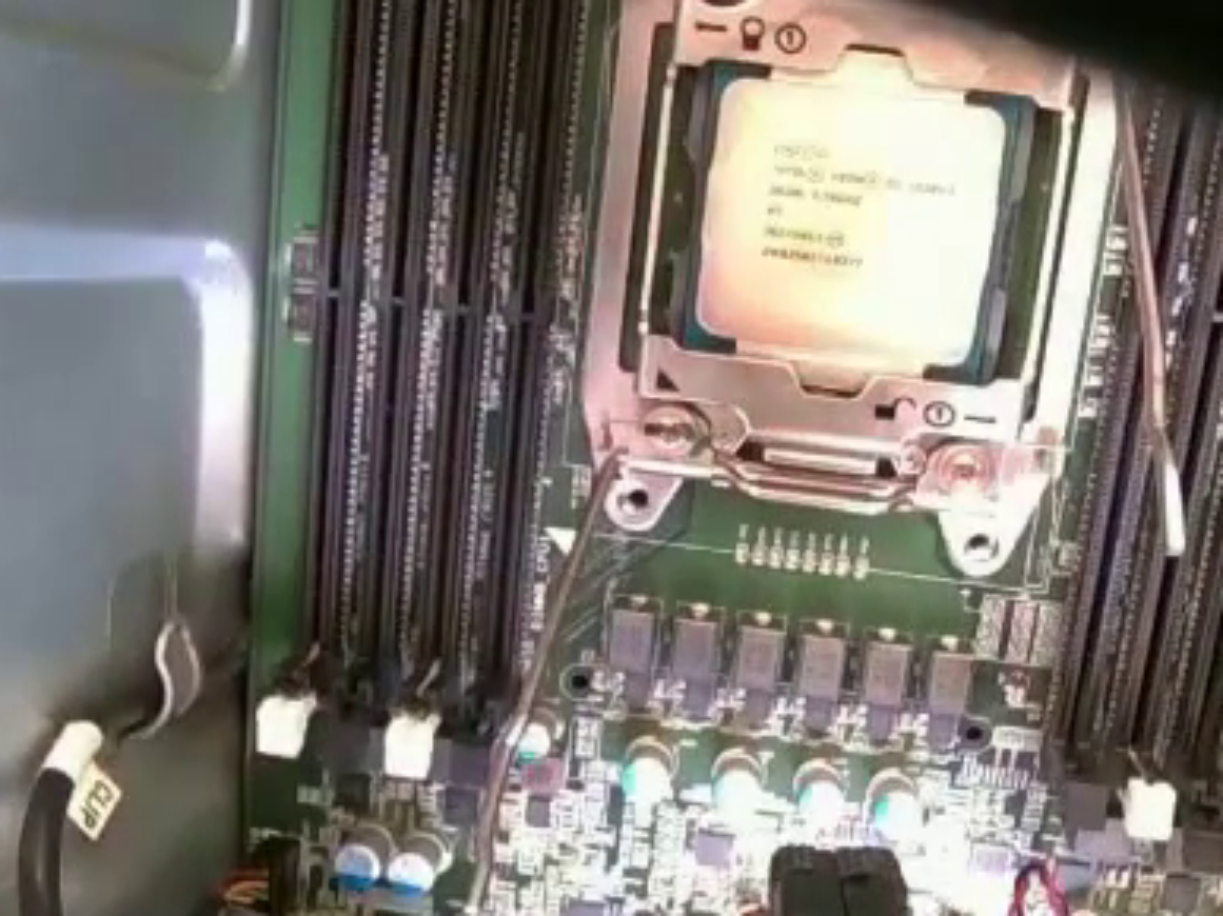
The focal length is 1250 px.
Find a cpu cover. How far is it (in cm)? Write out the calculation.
Pixel: (823, 453)
Edges: (604, 224), (1099, 292)
Span in pixels = √((1099 - 604)² + (292 - 224)²) = 500 px
True span ≈ 7.7 cm
Distance = focal length × true span / span in pixels = 1250 × 7.7 / 500 = 19.2 cm
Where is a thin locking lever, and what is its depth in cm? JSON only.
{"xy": [1148, 358], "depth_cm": 19.2}
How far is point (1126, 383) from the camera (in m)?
0.194
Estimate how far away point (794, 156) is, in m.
0.184
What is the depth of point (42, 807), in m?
0.158
